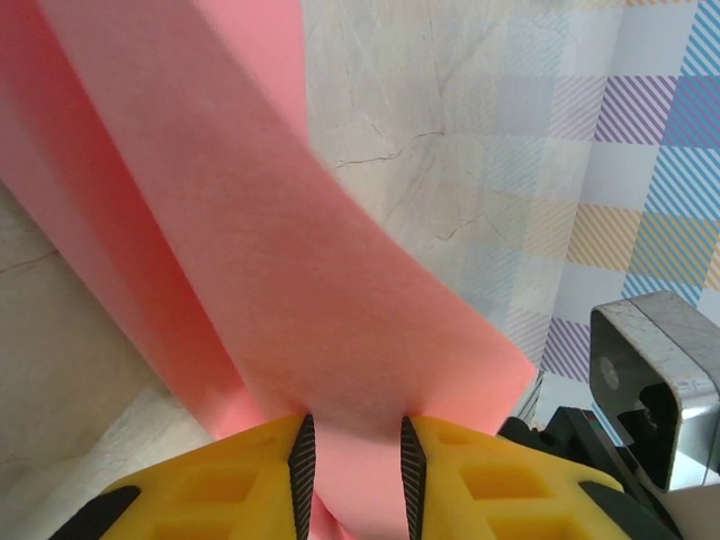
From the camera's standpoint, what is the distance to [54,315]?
0.07 m

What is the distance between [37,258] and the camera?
0.07 meters

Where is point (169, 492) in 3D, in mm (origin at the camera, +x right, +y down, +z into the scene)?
(-26, 32, 63)

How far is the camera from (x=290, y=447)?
0.08 meters

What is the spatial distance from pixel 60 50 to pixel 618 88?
26.93 inches

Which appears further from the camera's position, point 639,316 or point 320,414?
point 639,316

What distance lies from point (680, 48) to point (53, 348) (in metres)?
0.72

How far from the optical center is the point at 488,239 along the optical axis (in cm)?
27.4

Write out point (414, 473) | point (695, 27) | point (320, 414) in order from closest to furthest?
point (414, 473), point (320, 414), point (695, 27)

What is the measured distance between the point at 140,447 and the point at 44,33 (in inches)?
3.07

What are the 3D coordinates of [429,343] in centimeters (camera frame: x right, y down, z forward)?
(1.6, 1.5, 9.1)

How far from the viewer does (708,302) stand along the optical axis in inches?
22.04

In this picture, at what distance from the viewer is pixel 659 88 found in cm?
55.8

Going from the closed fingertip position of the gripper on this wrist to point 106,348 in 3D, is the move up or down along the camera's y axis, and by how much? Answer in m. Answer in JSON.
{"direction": "up", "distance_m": 0.021}

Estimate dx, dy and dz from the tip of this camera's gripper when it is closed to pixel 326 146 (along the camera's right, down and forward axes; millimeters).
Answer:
(-8, -70, 30)

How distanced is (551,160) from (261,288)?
0.36 m

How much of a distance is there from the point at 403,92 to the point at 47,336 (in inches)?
4.93

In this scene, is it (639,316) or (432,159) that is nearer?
(639,316)

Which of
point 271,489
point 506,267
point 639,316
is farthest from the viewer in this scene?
point 506,267

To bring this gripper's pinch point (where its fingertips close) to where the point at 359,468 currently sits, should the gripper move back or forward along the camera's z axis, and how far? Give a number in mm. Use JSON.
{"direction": "forward", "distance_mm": 30}

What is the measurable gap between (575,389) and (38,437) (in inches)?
28.08

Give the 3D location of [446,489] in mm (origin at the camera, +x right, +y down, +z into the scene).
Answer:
(13, 31, 63)

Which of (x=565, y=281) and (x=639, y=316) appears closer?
(x=639, y=316)

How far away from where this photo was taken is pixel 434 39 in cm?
16.0

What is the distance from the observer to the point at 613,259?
608mm

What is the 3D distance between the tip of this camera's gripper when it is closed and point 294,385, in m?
0.02

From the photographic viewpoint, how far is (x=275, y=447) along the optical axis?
7.5 cm
